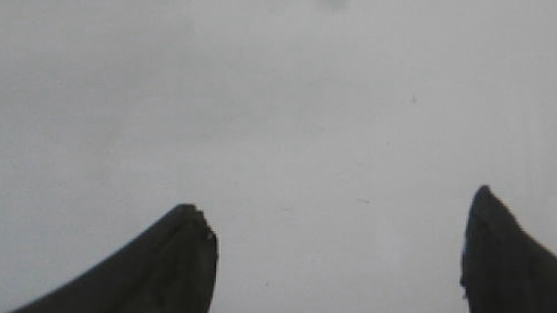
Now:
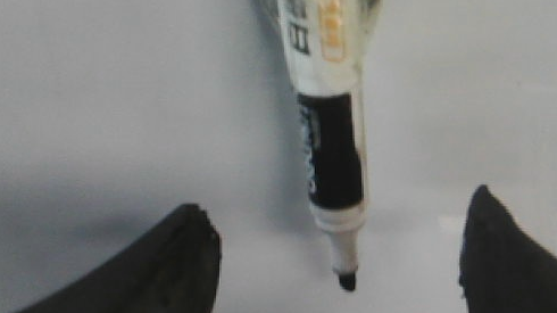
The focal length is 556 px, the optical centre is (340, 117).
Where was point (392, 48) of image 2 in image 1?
out of view
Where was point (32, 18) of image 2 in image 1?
out of view
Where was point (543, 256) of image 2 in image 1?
on the gripper
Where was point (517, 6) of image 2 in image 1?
out of view
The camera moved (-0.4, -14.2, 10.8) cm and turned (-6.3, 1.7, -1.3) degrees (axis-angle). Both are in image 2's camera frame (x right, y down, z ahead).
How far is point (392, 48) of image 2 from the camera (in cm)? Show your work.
Same point in image 1: out of view, so can't triangulate
Estimated depth ≈ 14.8 cm
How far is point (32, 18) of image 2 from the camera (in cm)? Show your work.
Same point in image 1: out of view, so can't triangulate
Estimated depth ≈ 13.8 cm
